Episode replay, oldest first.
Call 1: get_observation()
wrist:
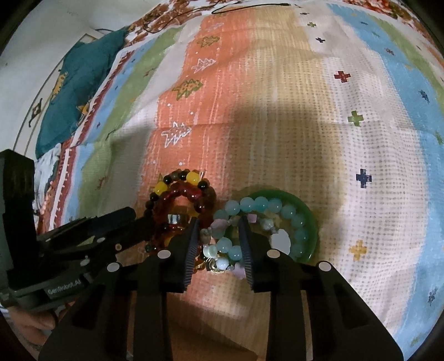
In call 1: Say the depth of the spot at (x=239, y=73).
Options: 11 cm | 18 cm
18 cm
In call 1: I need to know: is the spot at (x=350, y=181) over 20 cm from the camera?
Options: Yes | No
No
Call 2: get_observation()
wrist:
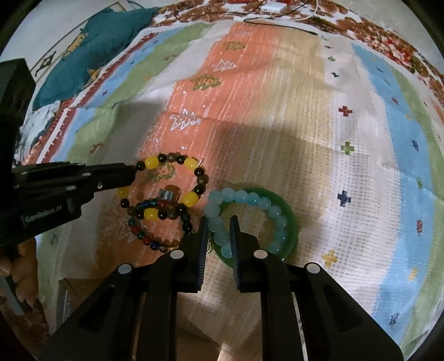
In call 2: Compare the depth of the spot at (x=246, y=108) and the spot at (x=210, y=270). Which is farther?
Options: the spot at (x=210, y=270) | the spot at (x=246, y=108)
the spot at (x=246, y=108)
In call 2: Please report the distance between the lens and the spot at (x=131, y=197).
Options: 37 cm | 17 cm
17 cm
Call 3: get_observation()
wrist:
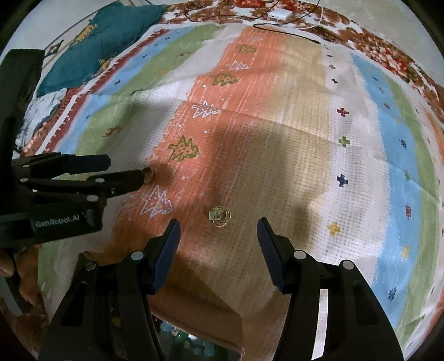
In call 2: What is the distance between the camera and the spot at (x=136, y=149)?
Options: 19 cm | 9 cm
19 cm
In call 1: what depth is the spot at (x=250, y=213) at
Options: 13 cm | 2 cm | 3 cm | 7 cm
13 cm
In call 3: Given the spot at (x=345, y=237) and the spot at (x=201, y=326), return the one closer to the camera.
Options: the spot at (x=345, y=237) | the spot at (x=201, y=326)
the spot at (x=201, y=326)
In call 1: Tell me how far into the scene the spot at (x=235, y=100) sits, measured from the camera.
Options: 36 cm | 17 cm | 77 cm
17 cm
